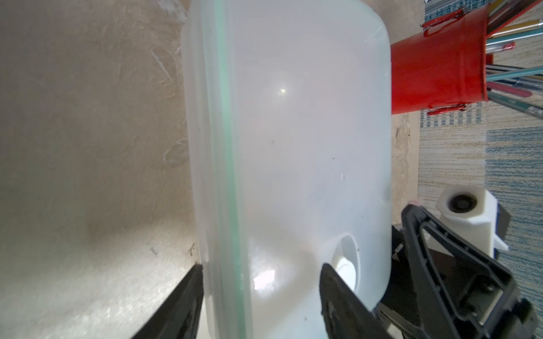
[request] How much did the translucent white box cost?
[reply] The photo can't tell us what the box cost.
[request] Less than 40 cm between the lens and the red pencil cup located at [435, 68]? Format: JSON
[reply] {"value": true}
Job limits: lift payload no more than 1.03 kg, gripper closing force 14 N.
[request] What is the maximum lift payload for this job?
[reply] 1.03 kg
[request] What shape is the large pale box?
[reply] Rectangular with rounded corners
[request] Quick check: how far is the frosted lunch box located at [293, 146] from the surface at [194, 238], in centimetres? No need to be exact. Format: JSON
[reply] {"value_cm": 9}
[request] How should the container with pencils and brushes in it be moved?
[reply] Keep it upright and move it slowly so that nothing tips out.
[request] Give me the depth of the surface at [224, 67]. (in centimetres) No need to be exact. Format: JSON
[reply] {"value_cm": 8}
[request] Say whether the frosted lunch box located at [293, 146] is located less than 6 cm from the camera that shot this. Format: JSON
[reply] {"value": false}
